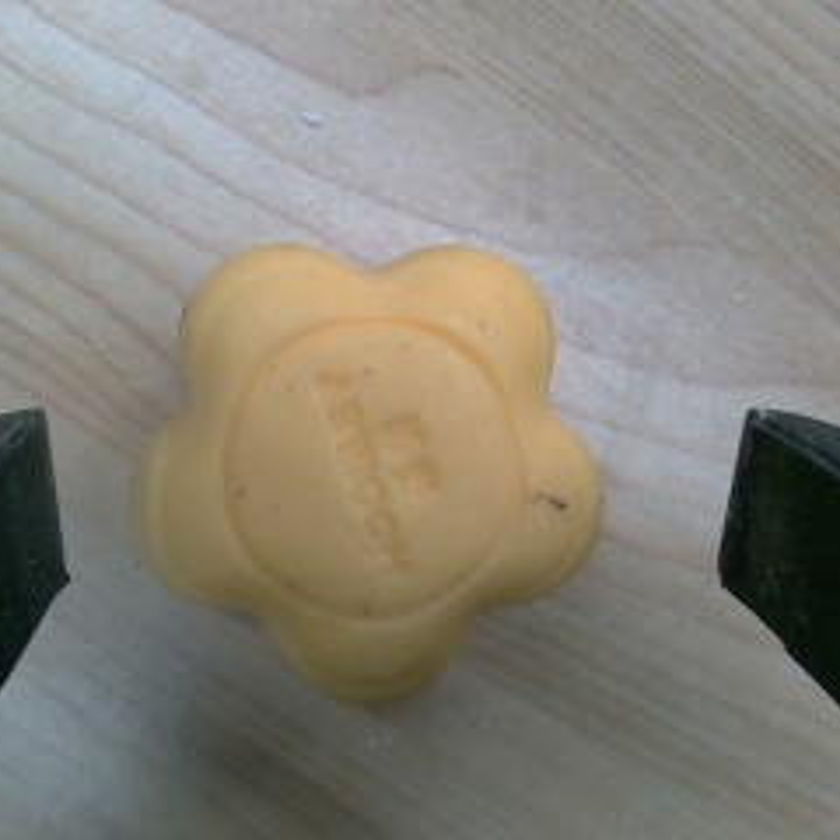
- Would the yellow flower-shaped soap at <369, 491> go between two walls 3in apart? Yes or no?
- Yes
